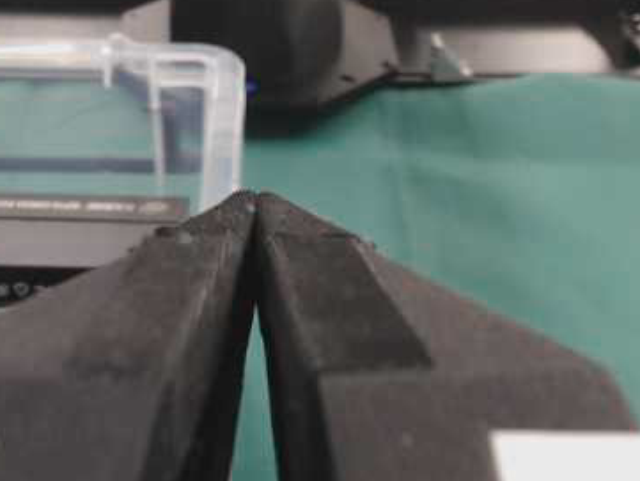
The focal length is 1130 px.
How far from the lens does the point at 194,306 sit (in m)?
0.113

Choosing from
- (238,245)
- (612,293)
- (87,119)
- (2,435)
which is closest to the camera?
(2,435)

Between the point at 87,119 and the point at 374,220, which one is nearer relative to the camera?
the point at 87,119

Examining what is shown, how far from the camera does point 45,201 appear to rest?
0.481 meters

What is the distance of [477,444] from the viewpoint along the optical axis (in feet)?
0.269

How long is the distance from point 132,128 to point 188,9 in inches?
10.17

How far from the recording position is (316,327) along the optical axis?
106 mm

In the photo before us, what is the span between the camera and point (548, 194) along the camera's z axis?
28.68 inches

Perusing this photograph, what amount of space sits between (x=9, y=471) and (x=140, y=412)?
13 mm

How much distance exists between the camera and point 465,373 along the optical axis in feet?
0.306

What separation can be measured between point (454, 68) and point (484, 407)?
0.761 meters

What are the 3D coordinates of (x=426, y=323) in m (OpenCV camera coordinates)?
(0.010, 0.008, 0.106)

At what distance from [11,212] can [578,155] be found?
42.0cm

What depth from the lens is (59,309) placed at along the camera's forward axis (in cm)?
11.1

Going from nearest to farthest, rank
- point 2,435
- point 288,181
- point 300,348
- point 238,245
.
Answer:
point 2,435 < point 300,348 < point 238,245 < point 288,181

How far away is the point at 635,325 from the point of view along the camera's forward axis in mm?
629

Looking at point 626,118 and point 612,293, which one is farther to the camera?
point 626,118

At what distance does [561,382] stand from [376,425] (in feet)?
0.049

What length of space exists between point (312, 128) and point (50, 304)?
0.677 m

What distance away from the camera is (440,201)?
0.727 metres

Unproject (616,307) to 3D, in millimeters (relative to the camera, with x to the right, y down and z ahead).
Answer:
(163, 37, 642)

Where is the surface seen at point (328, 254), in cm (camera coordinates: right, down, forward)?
(0.1, 0.2, 13.1)

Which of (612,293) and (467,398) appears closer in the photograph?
(467,398)
